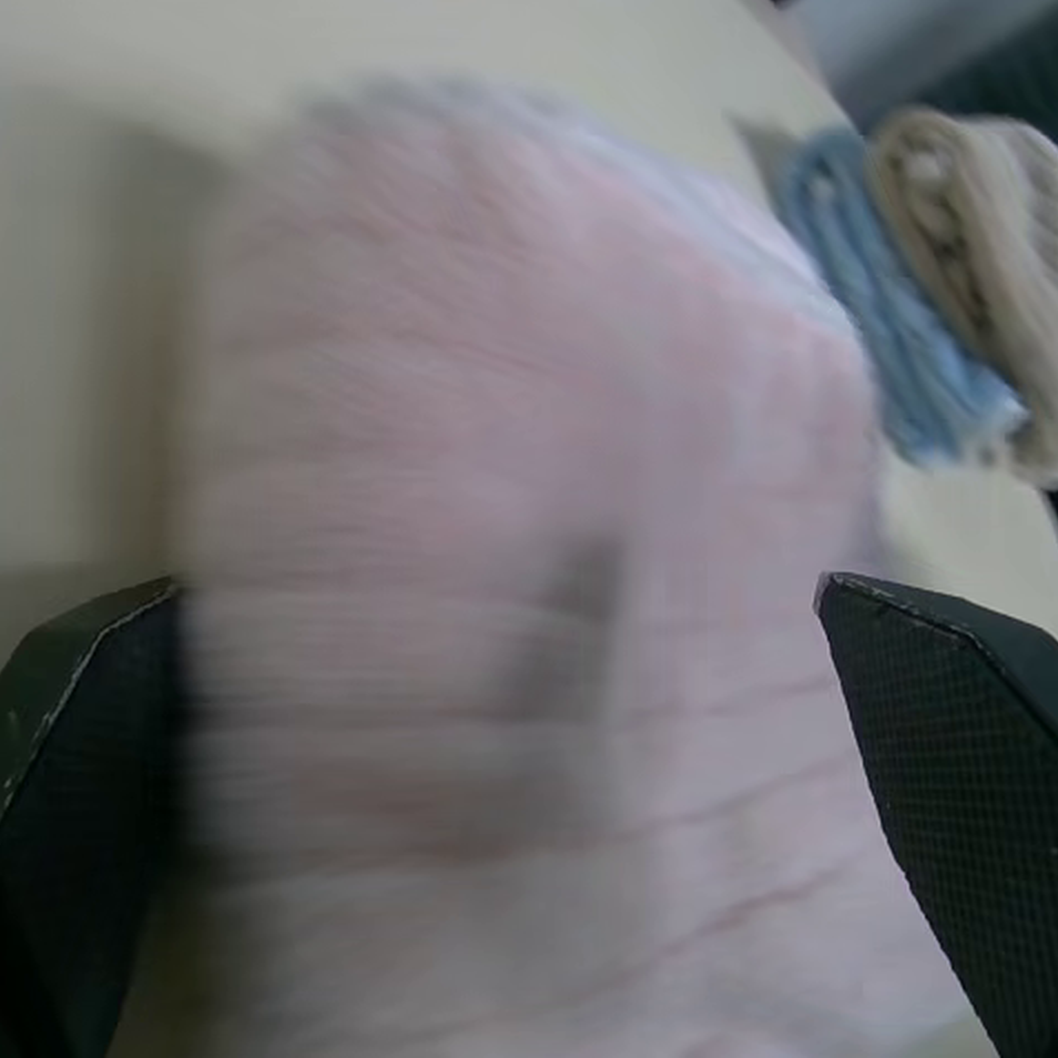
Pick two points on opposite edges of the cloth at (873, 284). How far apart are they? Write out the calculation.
Physical size ≈ 15.5 cm
Opposite edges: (796, 156), (977, 458)
Size in the image = √((977 − 796)² + (458 − 156)²) = 352 px
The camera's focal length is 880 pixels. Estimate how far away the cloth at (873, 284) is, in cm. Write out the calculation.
Distance from the camera = focal length × physical size / size in the image = 880 × 15.5 / 352 = 38.8 cm
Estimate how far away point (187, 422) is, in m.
0.091
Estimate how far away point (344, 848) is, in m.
0.077
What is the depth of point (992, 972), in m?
0.071
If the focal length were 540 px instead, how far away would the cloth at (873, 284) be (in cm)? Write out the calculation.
Distance from the camera = focal length × physical size / size in the image = 540 × 15.5 / 352 = 23.8 cm
